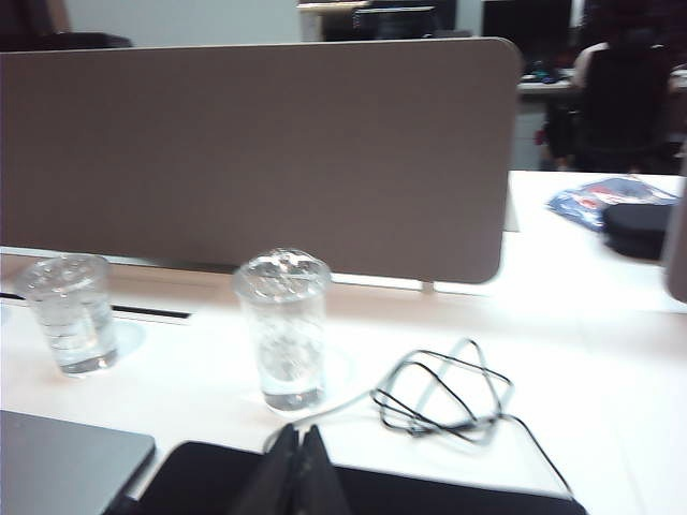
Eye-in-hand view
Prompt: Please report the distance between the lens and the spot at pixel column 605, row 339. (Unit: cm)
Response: Approx. 60.7 cm

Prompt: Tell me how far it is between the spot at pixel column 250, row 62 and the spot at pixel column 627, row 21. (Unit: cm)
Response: Approx. 303.5 cm

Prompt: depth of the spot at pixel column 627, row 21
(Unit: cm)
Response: Approx. 284.3 cm

